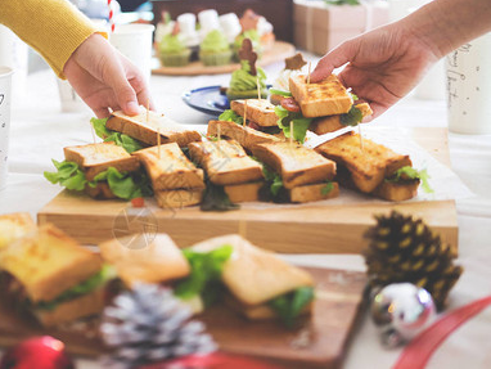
(1) How far is the pine cone at pixel column 410, row 256 from me, looking through this camera (m)?
Solution: 0.729 metres.
(2) How far is the silver ornament ball at pixel column 402, row 313 from me, looking through this camera (m)?
Solution: 0.686 metres.
(3) How far is point column 283, row 196 from me, looking through this camera (m)?
Solution: 0.896 metres.
(4) How far is point column 311, row 203 from me, looking through this camera (m)?
Solution: 0.889 metres.
